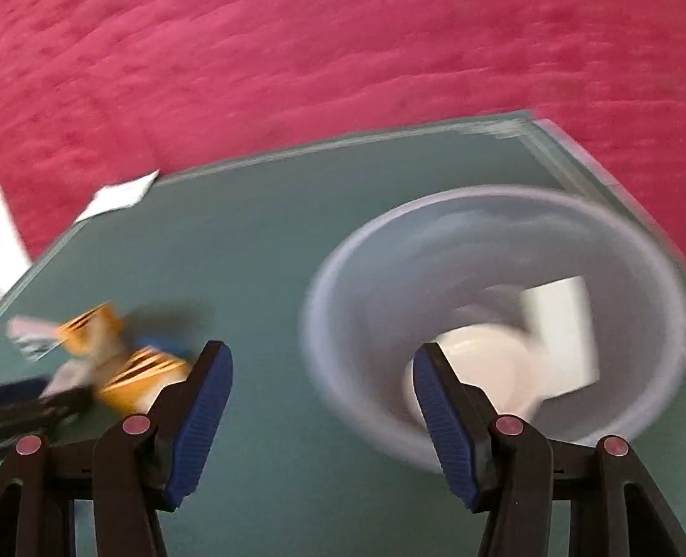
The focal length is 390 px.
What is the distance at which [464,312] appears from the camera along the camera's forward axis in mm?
241

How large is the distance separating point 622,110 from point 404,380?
1.939 feet

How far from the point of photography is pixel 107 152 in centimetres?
61.6

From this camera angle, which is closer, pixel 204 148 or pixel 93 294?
pixel 93 294

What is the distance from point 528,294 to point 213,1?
0.58m

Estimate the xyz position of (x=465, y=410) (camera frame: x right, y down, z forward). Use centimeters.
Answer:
(2.8, 3.1, 8.3)

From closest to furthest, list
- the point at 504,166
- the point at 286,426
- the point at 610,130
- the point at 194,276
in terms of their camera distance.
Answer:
the point at 286,426, the point at 194,276, the point at 504,166, the point at 610,130

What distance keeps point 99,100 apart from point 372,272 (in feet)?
2.09

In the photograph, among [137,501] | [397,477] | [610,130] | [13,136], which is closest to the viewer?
[137,501]

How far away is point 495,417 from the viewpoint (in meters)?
0.08

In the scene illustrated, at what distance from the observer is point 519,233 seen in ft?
0.90

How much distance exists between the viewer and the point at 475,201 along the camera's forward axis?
0.28m

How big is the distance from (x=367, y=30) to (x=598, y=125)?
1.302 feet

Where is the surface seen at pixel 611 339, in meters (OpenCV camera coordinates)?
(0.161, 0.040, 0.190)

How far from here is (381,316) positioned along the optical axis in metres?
0.25

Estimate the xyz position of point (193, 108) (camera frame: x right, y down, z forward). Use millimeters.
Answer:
(-245, -279, 562)

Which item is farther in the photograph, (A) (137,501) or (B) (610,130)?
(B) (610,130)

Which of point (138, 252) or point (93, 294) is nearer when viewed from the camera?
point (93, 294)

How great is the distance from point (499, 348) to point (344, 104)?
0.47 metres

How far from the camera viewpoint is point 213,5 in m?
0.46

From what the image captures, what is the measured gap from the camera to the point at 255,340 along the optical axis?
264mm

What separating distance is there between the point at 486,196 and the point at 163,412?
27.1 cm

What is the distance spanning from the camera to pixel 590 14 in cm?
39.3
